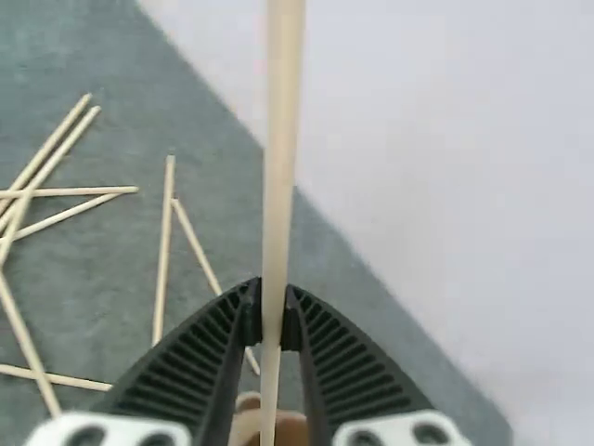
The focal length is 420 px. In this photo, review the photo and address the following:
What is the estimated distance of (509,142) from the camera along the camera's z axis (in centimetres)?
43.7

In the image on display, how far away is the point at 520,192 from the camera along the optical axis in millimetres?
463

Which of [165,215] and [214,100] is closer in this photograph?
[165,215]

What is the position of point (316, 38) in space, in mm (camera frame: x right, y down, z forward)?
(13, -200, 454)

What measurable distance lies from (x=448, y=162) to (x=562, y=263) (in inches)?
6.95

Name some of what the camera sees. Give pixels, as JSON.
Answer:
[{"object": "single chopstick", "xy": [281, 139]}]

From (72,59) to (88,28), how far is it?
0.149 feet

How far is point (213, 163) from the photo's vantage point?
457mm

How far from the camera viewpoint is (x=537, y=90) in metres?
0.397

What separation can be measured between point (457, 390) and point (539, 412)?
11.7cm

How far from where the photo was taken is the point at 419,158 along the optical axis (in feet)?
1.601

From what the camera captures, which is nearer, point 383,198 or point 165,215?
point 165,215

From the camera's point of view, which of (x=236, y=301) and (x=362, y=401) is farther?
(x=236, y=301)

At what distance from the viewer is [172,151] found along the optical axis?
0.433 meters

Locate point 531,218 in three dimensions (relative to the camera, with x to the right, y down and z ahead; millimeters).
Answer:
(255, -6, 474)

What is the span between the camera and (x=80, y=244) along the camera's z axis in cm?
35.3

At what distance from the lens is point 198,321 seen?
0.357ft

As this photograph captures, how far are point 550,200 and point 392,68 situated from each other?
221mm
